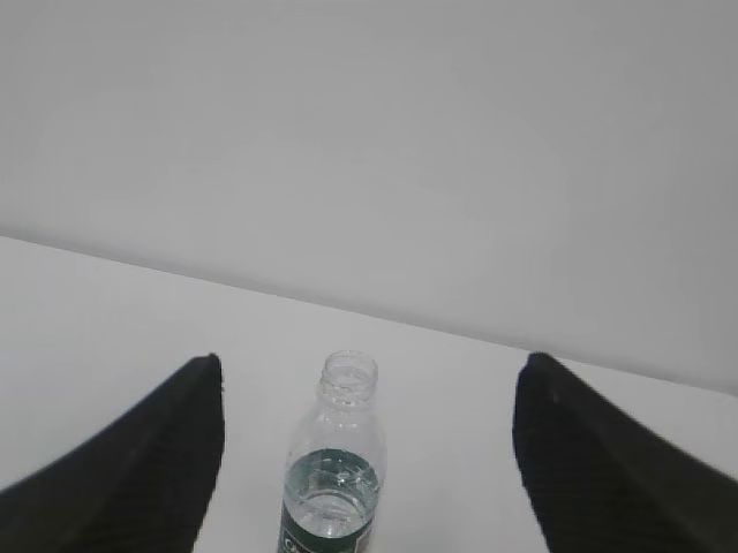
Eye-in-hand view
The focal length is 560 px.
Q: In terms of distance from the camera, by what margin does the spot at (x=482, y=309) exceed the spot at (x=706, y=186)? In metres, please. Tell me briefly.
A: Depth difference is 0.107 metres.
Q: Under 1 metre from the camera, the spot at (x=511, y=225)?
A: Yes
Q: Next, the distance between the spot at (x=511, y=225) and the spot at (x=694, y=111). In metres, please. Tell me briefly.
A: approx 0.183 metres
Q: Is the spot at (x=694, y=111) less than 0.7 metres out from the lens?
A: Yes
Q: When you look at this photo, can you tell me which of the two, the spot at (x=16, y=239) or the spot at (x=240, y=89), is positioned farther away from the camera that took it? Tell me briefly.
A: The farther one is the spot at (x=16, y=239).
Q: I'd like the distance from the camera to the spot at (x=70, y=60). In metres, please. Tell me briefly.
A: The camera is 0.558 metres from the spot at (x=70, y=60).
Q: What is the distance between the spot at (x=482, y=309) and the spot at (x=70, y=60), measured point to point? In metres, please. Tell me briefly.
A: I get 0.489 metres.
